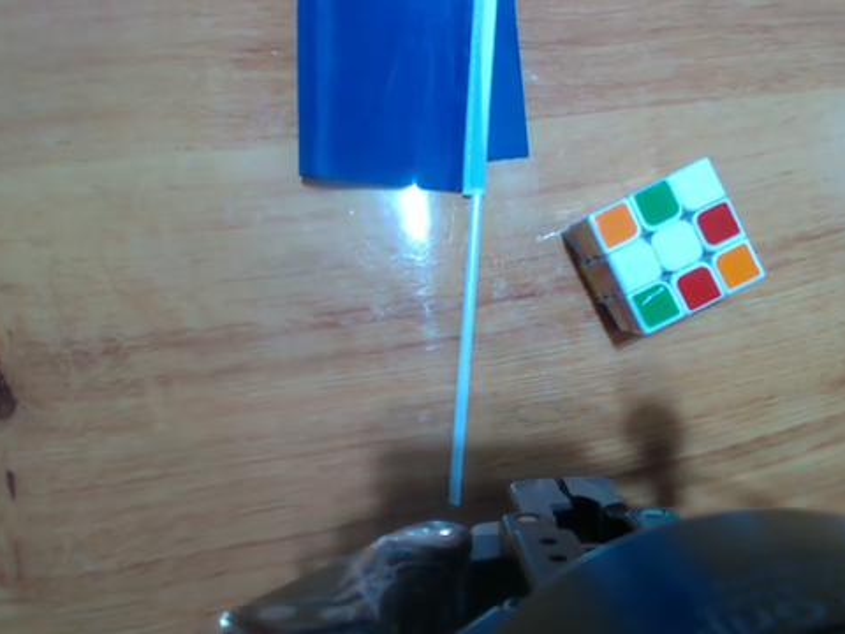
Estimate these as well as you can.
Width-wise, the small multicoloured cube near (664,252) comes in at 7 cm.
